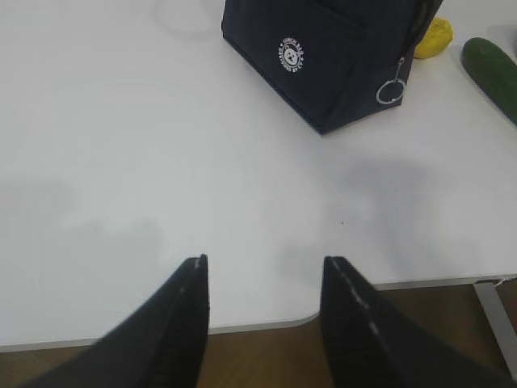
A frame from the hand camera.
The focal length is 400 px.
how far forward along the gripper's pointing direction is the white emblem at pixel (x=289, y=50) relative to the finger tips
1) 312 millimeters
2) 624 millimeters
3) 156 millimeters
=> 1)
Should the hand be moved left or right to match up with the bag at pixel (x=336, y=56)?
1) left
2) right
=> 2)
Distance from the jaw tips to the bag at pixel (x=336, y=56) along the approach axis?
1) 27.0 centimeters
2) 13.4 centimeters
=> 1)
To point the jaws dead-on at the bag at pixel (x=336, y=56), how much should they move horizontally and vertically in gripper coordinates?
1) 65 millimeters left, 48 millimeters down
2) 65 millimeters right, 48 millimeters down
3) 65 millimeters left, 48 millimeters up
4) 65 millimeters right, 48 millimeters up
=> 4)
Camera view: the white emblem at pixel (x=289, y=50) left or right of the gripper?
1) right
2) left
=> 1)
